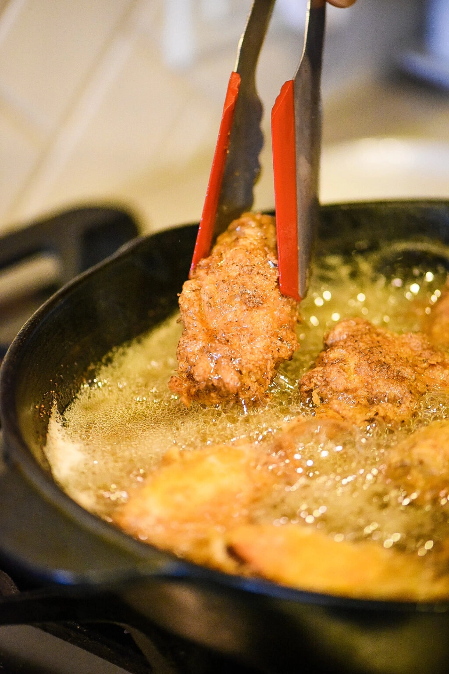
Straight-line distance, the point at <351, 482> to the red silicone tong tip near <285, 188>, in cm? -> 12.9 centimetres.
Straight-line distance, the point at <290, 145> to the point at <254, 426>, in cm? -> 12.3 centimetres.
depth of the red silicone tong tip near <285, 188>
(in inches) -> 15.1 inches.
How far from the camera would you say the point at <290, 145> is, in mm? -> 380 millimetres.
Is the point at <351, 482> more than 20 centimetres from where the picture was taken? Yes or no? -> Yes.
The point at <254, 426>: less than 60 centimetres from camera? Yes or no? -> Yes.
